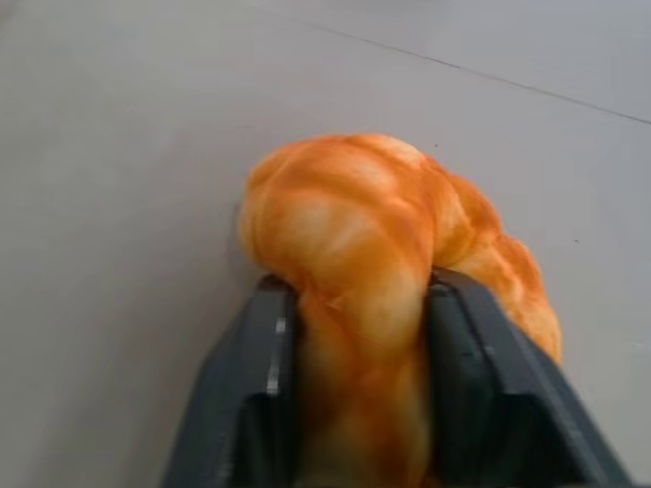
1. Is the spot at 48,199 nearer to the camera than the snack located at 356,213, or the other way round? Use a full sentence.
The snack located at 356,213 and the spot at 48,199 differ in depth, and the closer of them is the snack located at 356,213.
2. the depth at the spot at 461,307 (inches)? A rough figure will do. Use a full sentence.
The camera sees the spot at 461,307 at a depth of 3 inches.
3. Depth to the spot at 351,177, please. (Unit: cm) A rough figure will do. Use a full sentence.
The spot at 351,177 appears at a camera distance of 8 centimeters.
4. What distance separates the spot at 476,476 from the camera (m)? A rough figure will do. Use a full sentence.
The range from the camera to the spot at 476,476 is 0.06 meters.
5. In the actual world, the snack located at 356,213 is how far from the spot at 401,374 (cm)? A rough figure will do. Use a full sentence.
Measured point to point, the snack located at 356,213 and the spot at 401,374 are 3 centimeters apart.
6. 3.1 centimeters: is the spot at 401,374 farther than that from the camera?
yes
